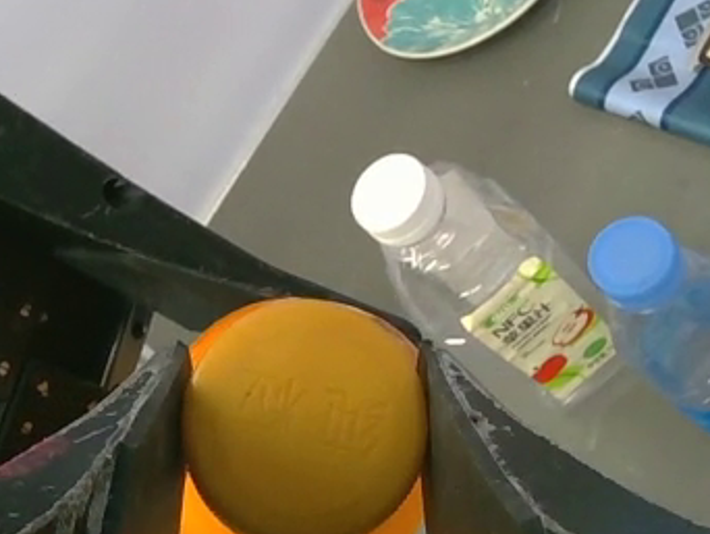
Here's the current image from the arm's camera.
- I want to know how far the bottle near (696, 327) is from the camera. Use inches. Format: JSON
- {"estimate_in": 12.7}
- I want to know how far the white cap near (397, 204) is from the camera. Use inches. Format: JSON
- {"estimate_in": 14.4}
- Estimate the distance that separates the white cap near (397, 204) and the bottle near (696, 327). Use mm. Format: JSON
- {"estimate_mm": 133}
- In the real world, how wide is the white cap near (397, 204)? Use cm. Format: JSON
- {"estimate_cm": 4.3}
